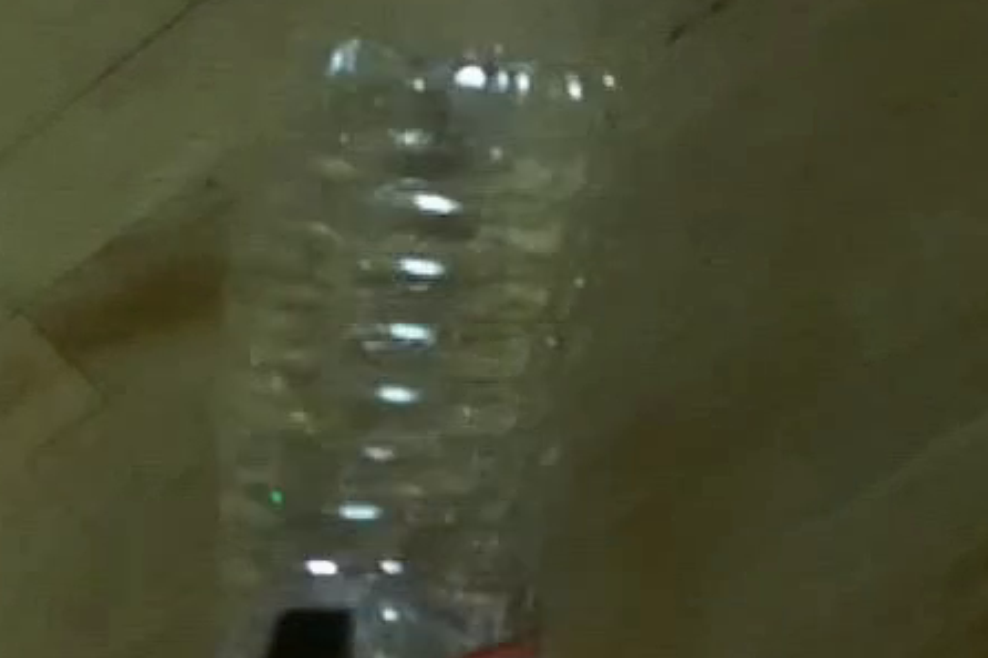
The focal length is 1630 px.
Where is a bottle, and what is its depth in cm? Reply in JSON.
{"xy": [408, 253], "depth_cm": 29.8}
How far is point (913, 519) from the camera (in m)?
0.35
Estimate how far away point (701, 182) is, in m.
0.30
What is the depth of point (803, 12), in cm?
28.8
